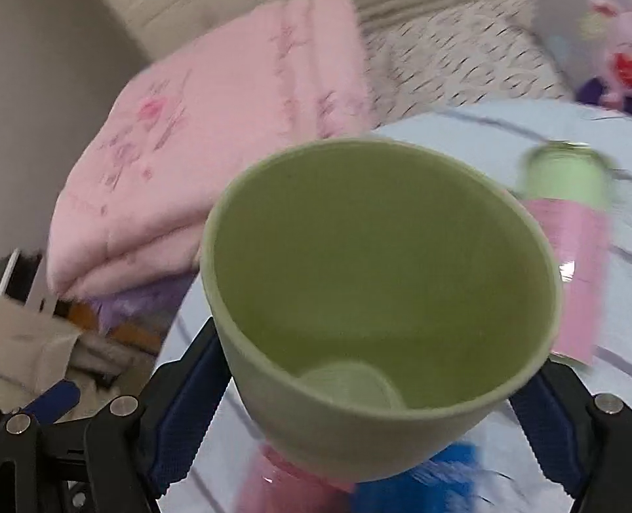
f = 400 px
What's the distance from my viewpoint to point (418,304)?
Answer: I'd estimate 0.123 metres.
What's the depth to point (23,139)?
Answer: Maybe 1.973 metres.
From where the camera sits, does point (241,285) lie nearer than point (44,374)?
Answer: yep
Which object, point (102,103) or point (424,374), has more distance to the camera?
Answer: Point (102,103), I'd say.
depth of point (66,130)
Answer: 2.312 metres.
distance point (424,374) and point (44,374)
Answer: ~0.792 metres
